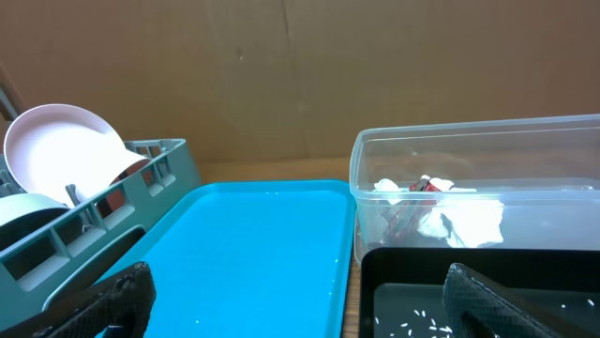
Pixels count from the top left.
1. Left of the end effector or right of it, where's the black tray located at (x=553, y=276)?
right
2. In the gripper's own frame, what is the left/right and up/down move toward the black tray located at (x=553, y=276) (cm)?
right 23.2, down 13.2
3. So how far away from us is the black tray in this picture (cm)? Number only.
27.4
